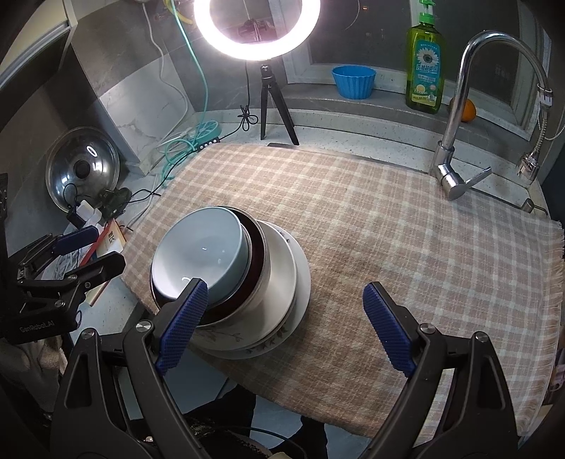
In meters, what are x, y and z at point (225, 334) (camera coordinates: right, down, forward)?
(-0.067, 0.129, 0.223)

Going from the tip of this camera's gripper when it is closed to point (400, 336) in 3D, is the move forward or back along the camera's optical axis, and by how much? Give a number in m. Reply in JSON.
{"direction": "back", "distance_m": 0.060}

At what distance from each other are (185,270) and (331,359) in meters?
0.195

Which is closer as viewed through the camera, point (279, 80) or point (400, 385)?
point (400, 385)

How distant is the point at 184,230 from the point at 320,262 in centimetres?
18.1

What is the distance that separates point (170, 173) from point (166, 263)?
0.458m

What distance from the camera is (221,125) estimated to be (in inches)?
26.37

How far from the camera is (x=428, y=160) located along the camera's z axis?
1.331 feet

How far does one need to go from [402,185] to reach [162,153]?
705 millimetres

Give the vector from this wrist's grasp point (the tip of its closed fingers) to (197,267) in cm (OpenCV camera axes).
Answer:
(-8.8, 0.7, 7.5)

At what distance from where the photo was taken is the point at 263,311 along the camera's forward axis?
22.3 cm

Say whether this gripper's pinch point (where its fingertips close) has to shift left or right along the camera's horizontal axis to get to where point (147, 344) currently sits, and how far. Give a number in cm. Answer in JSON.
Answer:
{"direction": "left", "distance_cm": 5.2}

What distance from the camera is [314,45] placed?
18.16 inches

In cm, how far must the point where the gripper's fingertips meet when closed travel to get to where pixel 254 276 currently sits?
6.4

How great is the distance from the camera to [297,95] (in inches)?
20.16

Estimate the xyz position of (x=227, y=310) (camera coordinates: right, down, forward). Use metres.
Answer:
(-0.048, 0.075, 0.172)

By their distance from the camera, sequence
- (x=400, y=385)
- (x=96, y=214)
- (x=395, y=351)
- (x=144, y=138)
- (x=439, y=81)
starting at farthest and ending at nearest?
(x=144, y=138) → (x=96, y=214) → (x=439, y=81) → (x=400, y=385) → (x=395, y=351)

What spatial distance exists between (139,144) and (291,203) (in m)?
0.559

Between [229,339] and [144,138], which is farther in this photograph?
[144,138]

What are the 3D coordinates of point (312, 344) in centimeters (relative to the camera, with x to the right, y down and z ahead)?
(3.5, 14.8, 23.6)

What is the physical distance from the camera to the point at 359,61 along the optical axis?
17.67 inches

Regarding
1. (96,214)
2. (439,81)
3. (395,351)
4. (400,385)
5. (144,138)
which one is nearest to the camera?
(395,351)

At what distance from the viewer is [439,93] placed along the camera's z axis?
320mm

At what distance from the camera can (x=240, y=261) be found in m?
0.180

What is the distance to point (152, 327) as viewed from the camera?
6.8cm

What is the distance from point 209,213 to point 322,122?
0.429 m
